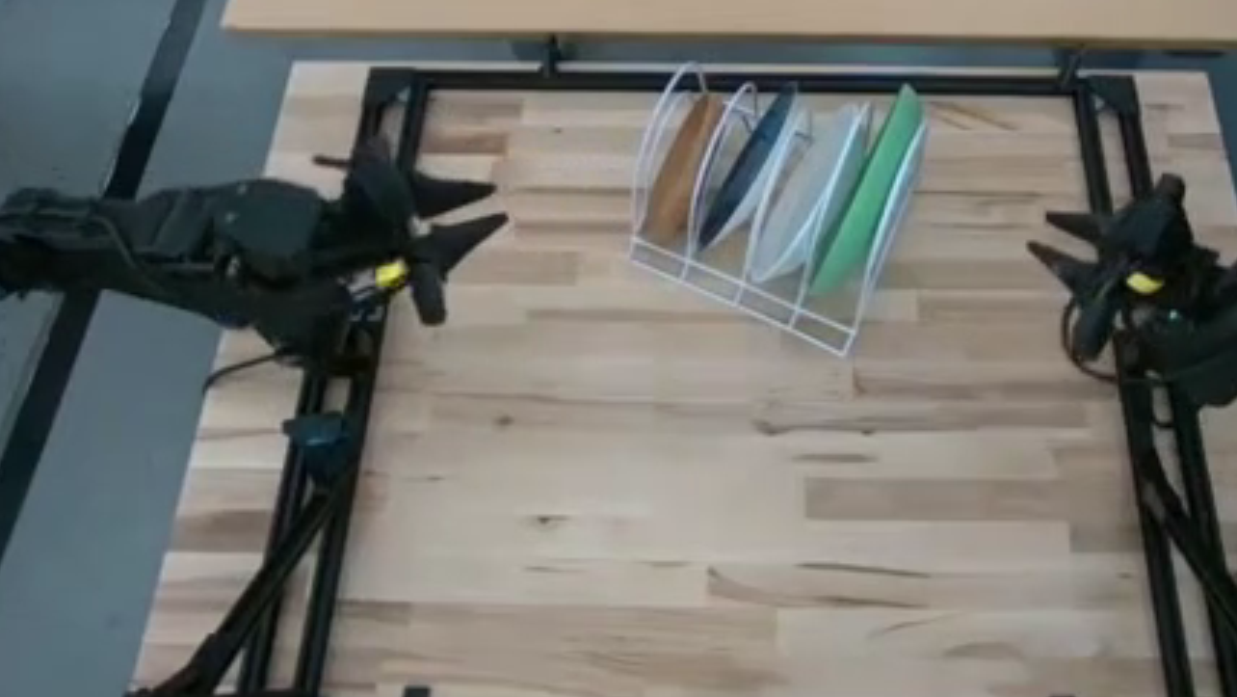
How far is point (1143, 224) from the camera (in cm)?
73.0
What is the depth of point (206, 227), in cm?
72.1
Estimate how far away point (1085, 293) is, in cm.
77.9
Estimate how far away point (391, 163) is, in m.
0.744
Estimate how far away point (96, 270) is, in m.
0.855
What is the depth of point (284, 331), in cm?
89.9
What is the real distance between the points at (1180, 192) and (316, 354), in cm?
82.8
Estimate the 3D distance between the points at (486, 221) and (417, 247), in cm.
6.9
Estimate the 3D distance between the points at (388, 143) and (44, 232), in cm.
27.8
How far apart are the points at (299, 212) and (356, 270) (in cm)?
10.4
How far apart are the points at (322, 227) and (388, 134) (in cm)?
10.7
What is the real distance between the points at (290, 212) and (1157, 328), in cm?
79.6
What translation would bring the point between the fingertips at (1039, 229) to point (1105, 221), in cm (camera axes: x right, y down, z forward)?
4.9, -0.8, -3.1
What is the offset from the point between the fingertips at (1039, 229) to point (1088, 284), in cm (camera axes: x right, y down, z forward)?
2.0, 4.6, -6.7
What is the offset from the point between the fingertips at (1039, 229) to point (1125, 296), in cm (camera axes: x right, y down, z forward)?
5.5, 5.6, -6.0
